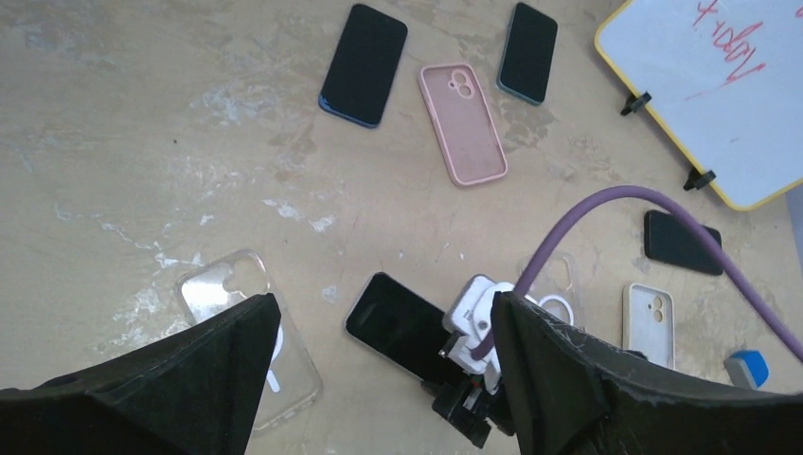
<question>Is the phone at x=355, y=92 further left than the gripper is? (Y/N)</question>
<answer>Y</answer>
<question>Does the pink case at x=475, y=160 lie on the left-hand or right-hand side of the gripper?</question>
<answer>Hmm, right.</answer>
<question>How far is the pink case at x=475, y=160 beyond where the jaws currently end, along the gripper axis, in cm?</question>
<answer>30.7 cm from the fingertips.</answer>
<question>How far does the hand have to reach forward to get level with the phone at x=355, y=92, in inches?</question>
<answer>Still 13.1 in.</answer>
